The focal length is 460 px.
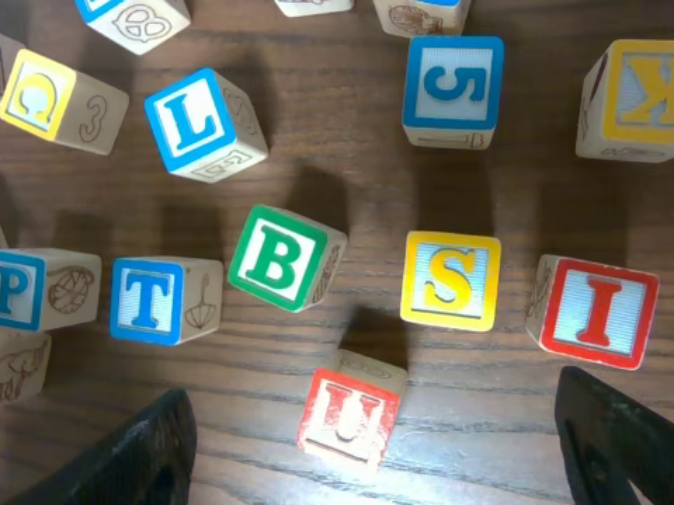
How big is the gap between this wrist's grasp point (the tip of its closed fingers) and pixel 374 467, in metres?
0.069

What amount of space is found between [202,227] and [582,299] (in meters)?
0.150

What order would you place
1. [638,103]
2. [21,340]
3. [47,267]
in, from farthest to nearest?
[21,340]
[47,267]
[638,103]

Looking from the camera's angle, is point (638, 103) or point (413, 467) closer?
point (638, 103)

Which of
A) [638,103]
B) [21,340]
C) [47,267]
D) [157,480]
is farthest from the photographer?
[21,340]

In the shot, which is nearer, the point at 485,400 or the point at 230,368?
the point at 485,400

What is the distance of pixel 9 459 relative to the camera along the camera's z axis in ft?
0.748

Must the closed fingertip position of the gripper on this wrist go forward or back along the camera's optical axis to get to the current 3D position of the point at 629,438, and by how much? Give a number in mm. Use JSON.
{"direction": "back", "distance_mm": 28}

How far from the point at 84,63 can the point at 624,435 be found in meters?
0.246

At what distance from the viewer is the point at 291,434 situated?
0.191 meters

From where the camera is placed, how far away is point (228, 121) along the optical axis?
16.3 centimetres

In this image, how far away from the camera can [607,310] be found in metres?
0.133

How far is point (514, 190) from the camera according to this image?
167 mm

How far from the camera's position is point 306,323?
0.189m

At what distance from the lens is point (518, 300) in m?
0.168

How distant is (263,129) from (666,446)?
0.563 ft

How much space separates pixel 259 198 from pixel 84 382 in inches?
4.74

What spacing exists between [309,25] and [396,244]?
97 millimetres

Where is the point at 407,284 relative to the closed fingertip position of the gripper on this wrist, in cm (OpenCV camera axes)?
(1.9, -2.4, 5.4)

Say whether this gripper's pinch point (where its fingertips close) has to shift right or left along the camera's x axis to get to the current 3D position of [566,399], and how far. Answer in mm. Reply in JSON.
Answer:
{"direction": "right", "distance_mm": 40}

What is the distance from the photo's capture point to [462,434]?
6.83 inches

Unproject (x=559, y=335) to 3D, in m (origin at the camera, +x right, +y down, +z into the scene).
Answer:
(0.069, 0.026, 0.136)

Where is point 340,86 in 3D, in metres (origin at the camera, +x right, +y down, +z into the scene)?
(0.002, -0.067, 0.184)

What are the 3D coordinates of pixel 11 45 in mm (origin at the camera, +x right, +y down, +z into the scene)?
(-149, -96, 216)

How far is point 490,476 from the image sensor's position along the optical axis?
0.561 feet

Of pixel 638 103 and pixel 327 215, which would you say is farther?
pixel 327 215

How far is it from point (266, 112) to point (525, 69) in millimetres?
104
